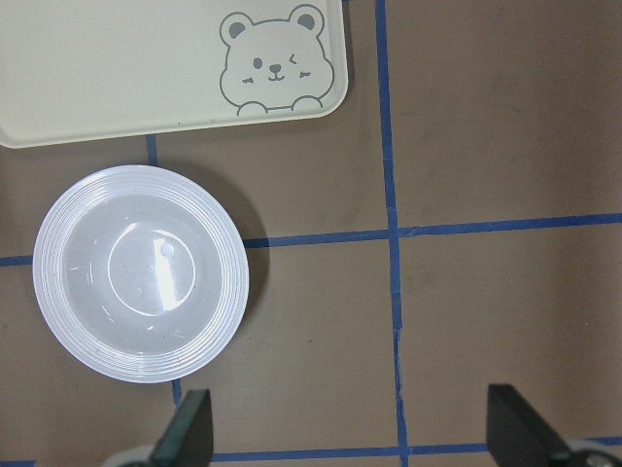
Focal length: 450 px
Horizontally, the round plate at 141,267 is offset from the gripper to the left.
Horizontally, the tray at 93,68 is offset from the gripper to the left.
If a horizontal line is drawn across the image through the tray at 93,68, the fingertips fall below it.
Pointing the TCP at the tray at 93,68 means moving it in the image up.
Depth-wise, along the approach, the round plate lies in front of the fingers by 32.1 cm.
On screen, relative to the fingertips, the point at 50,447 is lower.
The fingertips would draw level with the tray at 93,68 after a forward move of 32.4 cm.
